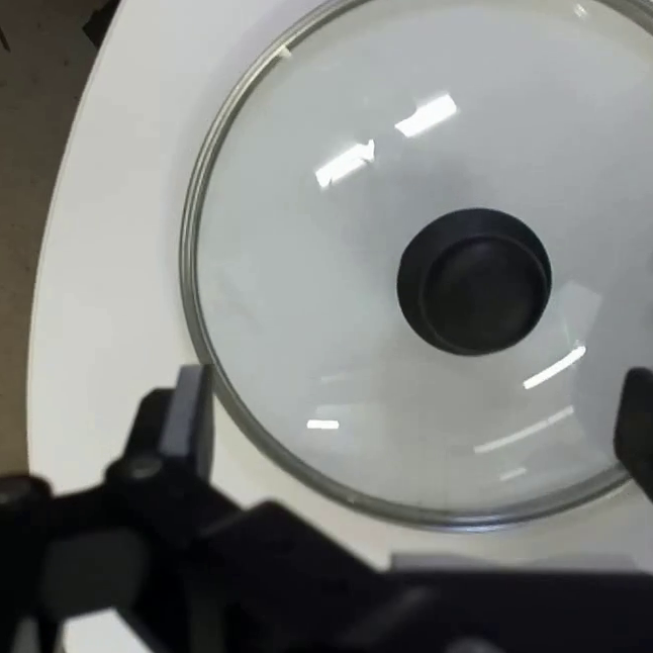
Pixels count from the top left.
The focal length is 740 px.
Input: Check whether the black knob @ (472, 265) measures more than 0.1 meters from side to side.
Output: no
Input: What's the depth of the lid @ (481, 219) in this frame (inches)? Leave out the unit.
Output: 10.9
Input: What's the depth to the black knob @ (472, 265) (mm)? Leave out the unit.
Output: 269
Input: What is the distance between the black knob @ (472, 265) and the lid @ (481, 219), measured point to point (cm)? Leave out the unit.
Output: 1.9
